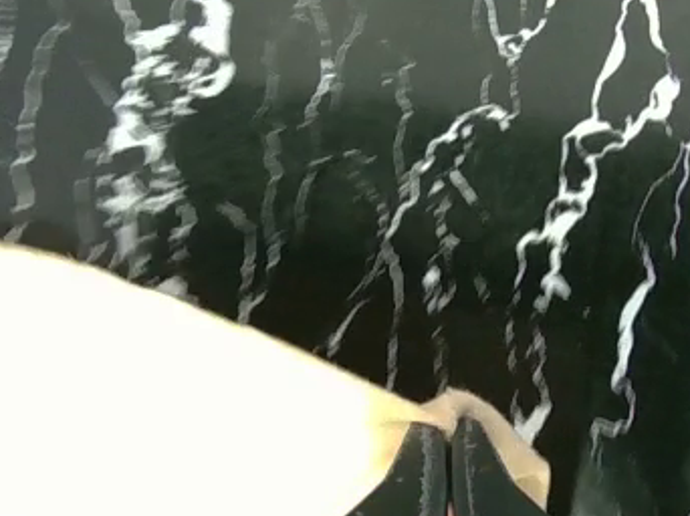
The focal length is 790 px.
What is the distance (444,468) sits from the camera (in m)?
0.114

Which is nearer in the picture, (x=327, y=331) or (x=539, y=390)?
(x=539, y=390)

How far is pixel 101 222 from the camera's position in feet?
1.397

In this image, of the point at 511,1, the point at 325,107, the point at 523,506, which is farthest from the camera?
the point at 325,107

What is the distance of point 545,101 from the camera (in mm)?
358

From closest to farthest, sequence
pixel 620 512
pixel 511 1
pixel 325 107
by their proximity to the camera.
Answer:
pixel 620 512, pixel 511 1, pixel 325 107

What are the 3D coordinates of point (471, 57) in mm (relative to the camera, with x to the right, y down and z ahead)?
(59, -92, 371)

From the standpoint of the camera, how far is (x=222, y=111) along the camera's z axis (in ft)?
1.341

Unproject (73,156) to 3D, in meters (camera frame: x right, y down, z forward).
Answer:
(-0.137, -0.051, 0.434)

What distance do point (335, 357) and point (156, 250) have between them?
0.108 meters

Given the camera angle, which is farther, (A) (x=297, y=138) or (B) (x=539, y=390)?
(A) (x=297, y=138)

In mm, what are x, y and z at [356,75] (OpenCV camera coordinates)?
(6, -86, 388)

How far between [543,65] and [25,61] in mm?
270

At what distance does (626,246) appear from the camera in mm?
341

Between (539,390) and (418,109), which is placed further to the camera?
(418,109)

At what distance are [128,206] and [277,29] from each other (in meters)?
0.116

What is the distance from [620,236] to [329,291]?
138 millimetres

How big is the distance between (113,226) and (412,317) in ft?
0.534

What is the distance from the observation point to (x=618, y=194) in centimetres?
34.4

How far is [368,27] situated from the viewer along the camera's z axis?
1.273 ft

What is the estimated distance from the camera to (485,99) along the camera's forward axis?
14.45 inches

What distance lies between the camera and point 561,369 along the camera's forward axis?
0.346 meters

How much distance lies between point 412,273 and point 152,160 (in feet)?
0.481
